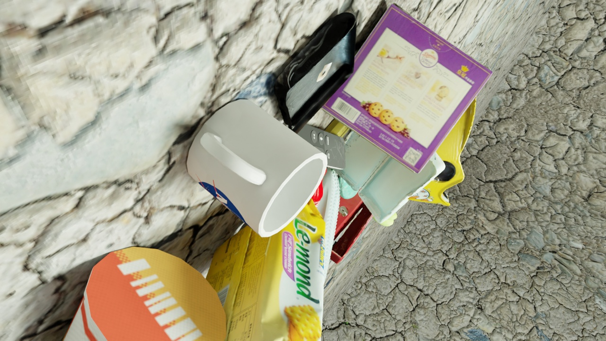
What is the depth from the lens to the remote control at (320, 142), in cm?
55.1
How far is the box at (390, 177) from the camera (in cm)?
64.6
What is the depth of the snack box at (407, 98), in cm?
52.3
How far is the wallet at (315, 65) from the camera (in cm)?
45.4
